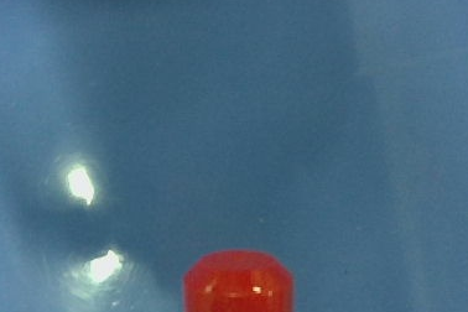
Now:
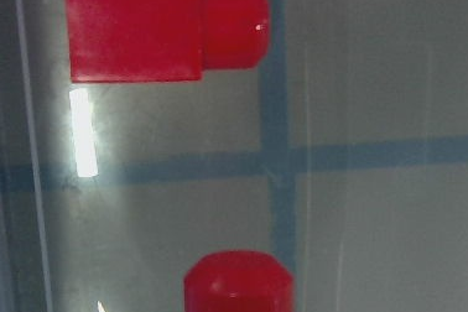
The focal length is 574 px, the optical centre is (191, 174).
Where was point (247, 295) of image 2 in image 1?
moved
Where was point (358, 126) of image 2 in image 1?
out of view
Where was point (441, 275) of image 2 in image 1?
out of view
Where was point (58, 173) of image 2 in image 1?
out of view
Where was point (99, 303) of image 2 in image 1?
out of view
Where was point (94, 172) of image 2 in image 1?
out of view
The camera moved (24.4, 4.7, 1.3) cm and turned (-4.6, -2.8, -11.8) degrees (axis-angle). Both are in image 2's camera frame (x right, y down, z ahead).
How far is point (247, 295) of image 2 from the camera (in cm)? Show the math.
Match in image 1: it moved, so can't triangulate
Estimated depth ≈ 12.9 cm
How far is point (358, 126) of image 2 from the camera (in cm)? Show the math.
Match in image 1: out of view, so can't triangulate
Estimated depth ≈ 20.6 cm
